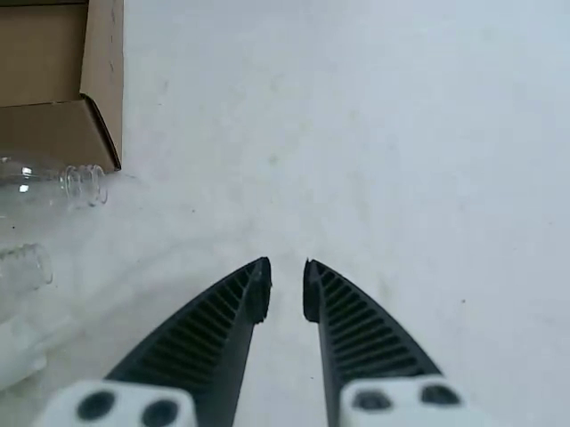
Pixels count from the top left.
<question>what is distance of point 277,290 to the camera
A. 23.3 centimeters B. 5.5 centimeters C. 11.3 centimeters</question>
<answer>A</answer>
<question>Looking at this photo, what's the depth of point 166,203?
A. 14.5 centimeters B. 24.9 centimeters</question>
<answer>B</answer>
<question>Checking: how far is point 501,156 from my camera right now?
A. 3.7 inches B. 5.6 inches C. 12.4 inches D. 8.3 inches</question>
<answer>C</answer>
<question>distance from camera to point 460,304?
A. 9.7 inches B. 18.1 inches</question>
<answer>A</answer>
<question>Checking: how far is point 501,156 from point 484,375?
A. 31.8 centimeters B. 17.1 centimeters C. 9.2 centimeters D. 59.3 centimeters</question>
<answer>B</answer>
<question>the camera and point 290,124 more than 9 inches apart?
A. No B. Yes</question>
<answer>B</answer>
